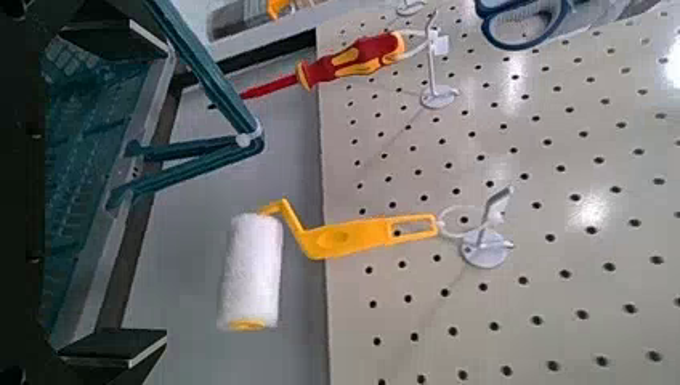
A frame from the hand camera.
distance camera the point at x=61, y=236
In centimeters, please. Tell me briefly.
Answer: Maybe 24.8cm.
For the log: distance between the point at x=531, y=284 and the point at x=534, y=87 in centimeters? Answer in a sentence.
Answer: I get 19.8cm.
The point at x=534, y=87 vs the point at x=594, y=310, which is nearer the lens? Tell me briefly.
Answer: The point at x=594, y=310, it seems.
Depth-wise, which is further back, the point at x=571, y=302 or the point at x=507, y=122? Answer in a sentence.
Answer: It's the point at x=507, y=122.
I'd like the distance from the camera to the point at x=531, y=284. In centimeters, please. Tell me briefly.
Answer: 25.4cm or so.
